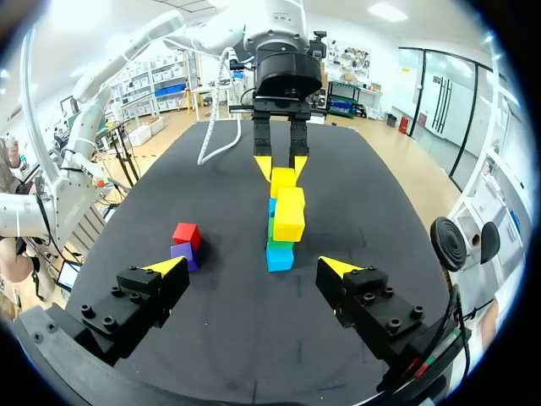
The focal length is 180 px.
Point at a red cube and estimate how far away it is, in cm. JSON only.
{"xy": [187, 233], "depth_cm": 23.6}
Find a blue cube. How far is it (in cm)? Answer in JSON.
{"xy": [279, 258], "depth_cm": 20.9}
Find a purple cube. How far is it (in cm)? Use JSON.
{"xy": [183, 249], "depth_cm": 21.4}
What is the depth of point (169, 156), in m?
0.466
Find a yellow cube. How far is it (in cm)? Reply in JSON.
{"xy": [282, 177], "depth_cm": 23.3}
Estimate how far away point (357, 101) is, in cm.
349.4
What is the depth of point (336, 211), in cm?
30.4
